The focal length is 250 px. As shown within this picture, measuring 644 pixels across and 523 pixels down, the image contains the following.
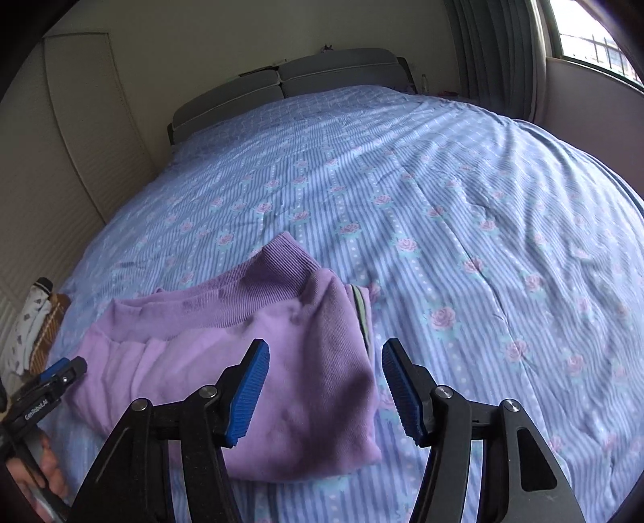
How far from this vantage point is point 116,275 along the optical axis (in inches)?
12.87

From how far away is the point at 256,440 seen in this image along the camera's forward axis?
119mm

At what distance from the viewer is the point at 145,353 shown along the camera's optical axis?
183mm

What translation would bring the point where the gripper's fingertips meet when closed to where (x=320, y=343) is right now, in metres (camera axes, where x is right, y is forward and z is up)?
(-0.004, 0.023, -0.005)

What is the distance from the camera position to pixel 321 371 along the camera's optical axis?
14.0 cm

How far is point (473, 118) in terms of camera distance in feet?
1.792

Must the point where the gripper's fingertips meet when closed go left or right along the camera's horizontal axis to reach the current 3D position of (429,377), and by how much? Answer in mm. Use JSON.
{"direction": "right", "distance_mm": 37}

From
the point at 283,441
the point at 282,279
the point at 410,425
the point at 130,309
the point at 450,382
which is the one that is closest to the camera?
the point at 410,425

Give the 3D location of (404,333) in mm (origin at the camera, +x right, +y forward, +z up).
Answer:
(59, 176, -42)

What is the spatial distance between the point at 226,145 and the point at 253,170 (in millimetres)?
644

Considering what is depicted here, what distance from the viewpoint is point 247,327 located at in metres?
0.184

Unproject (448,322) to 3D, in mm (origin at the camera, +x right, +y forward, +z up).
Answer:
(95, 173, -35)

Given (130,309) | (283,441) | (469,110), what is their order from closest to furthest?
1. (283,441)
2. (130,309)
3. (469,110)

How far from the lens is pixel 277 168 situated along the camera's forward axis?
0.419 m

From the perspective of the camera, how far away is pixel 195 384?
14.7cm

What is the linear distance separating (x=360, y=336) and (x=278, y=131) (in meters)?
0.789

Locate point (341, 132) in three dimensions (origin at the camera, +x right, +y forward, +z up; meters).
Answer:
(0.041, 0.549, 0.362)

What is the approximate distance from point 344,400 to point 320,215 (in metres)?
0.218

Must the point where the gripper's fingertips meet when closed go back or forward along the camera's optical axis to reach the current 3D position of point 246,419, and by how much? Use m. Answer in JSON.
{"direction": "back", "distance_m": 0.054}

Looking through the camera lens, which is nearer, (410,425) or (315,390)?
(410,425)

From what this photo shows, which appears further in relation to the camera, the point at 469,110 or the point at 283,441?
the point at 469,110

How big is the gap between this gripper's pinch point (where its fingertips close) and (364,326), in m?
0.042

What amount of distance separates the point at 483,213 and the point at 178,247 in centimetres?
41.9

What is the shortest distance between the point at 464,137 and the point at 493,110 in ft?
5.259

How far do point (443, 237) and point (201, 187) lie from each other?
0.509m

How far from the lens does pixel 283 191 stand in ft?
1.119

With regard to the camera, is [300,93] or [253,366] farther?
[300,93]
